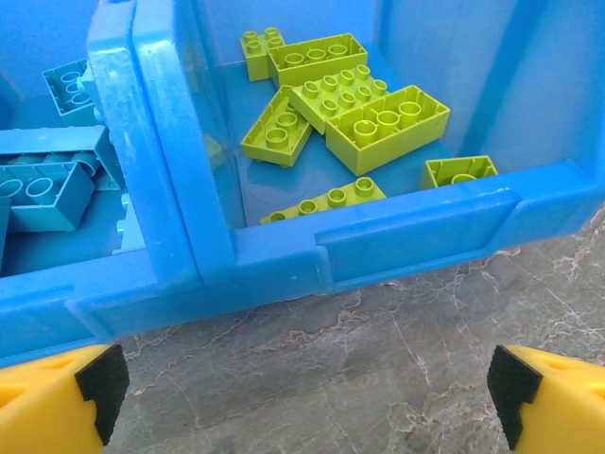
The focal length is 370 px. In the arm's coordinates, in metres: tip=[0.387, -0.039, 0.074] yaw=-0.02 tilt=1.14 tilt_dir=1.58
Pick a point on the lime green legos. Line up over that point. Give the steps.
Lime green legos: at (364, 113)
Where the gripper would land: (319, 415)
Offset right in the image ≈ 0.032 m
Offset up in the image ≈ 0.153 m
Image right, in the arm's axes = (cos(yaw), sin(yaw)) = (cos(-0.02), sin(-0.02)) = (1.000, -0.020)
Image up, in the arm's axes = (-sin(yaw), cos(yaw)) = (0.020, 1.000)
Move = offset right × image right + offset up × image up = 0.032 × (1.000, -0.020) + 0.153 × (0.020, 1.000) = (0.035, 0.152) m
New position = tip + move = (0.387, -0.039) + (0.035, 0.152) = (0.422, 0.113) m
Length of the move = √(0.035² + 0.152²) = 0.156 m
Lined up to begin with (within 0.02 m)? 0.156 ≥ 0.02, so no
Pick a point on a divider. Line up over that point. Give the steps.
Divider: at (165, 142)
Where the gripper would land: (319, 415)
Offset right in the image ≈ -0.036 m
Offset up in the image ≈ 0.049 m
Image right, in the arm's axes = (cos(yaw), sin(yaw)) = (cos(-0.02), sin(-0.02)) = (1.000, -0.020)
Image up, in the arm's axes = (-sin(yaw), cos(yaw)) = (0.020, 1.000)
Move = offset right × image right + offset up × image up = -0.036 × (1.000, -0.020) + 0.049 × (0.020, 1.000) = (-0.035, 0.050) m
New position = tip + move = (0.387, -0.039) + (-0.035, 0.050) = (0.352, 0.011) m
Length of the move = √((-0.035)² + 0.050²) = 0.061 m
Lined up to begin with (within 0.02 m)? 0.061 ≥ 0.02, so no
